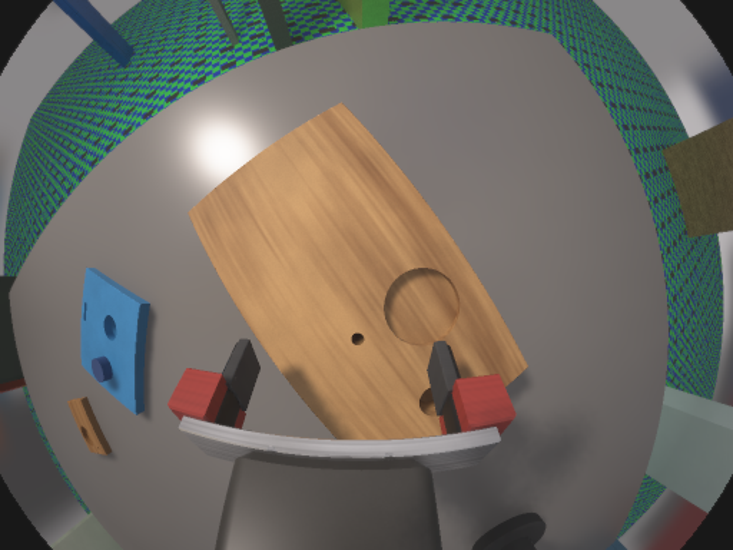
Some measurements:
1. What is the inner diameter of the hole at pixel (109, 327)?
23 mm.
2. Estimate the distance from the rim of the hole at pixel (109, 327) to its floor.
10 mm.
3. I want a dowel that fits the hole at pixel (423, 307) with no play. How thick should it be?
40 mm.
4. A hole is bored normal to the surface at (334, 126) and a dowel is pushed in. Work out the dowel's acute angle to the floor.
90°.
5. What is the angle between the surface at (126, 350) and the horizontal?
0°.
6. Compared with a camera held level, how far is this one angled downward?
88°.
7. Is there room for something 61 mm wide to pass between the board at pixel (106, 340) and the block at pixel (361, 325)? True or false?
True.
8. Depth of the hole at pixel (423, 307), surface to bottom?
5 mm.
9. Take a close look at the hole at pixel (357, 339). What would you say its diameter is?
6 mm.
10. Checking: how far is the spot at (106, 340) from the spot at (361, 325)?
241 mm.
